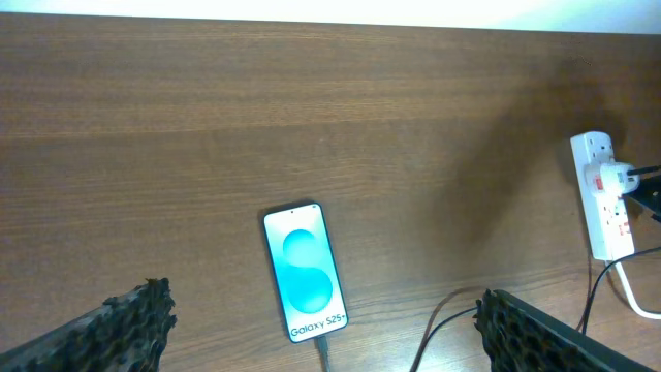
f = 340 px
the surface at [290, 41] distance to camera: 45.9 centimetres
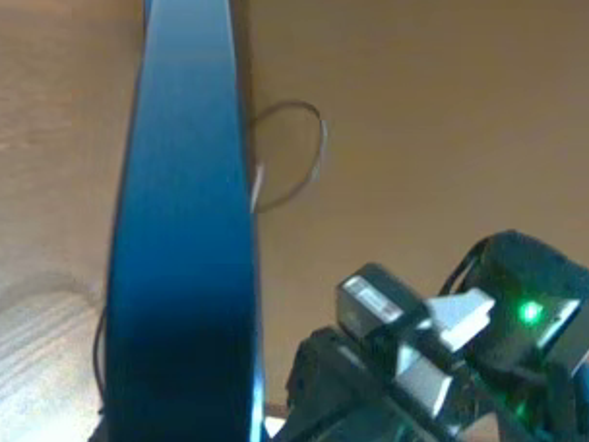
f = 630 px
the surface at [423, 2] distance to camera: 97.7 centimetres
